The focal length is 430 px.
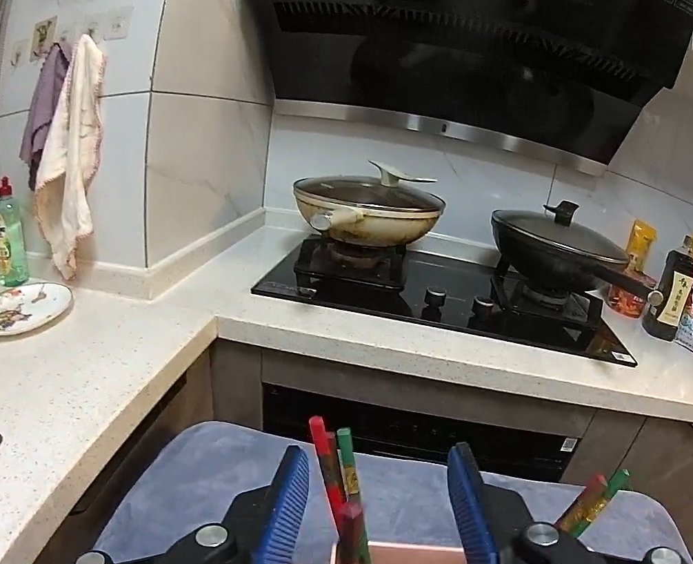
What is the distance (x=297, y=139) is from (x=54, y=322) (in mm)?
797

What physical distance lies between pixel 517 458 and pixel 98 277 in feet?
2.77

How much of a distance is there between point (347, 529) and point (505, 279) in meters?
0.87

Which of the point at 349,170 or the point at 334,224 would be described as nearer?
the point at 334,224

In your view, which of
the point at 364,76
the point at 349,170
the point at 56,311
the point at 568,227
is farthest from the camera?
the point at 349,170

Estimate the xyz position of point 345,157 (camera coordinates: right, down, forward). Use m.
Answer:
(-0.005, -0.343, 1.137)

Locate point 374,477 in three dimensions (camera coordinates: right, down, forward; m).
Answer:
(0.031, 0.227, 0.458)

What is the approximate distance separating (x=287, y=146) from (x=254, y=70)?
0.27 m

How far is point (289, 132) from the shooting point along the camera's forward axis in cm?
113.6

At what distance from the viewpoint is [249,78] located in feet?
3.02

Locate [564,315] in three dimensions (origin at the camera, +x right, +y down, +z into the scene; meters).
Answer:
(0.466, 0.062, 0.825)

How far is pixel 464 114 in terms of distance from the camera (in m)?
0.96

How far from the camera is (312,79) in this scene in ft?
3.20

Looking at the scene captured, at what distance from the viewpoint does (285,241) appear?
1.08 meters

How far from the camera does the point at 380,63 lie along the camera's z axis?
0.91m

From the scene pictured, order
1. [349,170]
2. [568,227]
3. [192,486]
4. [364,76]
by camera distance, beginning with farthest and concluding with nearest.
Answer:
[349,170] → [364,76] → [568,227] → [192,486]

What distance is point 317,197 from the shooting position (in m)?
0.80

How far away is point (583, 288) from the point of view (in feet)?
2.53

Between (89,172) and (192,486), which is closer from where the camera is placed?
(192,486)

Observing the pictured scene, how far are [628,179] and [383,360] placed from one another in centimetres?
92.4

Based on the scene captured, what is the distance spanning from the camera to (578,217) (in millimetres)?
1064

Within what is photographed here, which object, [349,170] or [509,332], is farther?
[349,170]

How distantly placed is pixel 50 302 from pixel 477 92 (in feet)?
3.25
